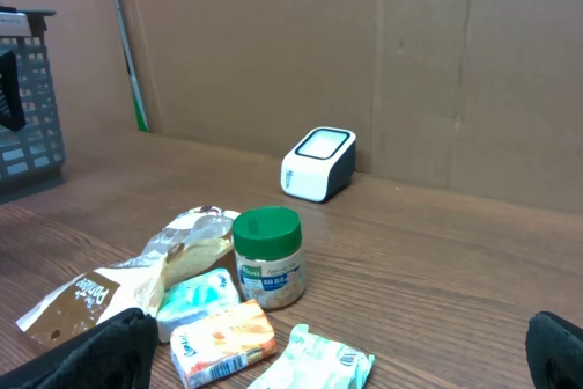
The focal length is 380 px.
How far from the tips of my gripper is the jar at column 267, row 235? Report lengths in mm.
About 259 mm
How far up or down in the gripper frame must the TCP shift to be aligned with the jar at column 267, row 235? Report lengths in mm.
107 mm down
